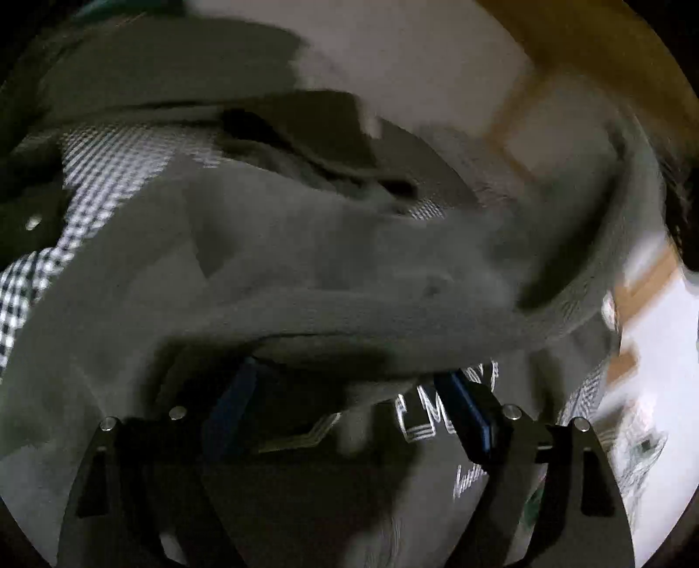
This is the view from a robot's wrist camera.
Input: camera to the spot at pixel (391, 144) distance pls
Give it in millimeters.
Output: 690 mm
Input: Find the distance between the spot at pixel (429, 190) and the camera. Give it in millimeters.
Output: 555 mm
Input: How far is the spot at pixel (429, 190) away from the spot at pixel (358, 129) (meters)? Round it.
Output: 0.26 m
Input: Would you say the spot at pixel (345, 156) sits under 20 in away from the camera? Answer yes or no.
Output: Yes
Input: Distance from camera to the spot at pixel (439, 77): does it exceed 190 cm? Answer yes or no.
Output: No
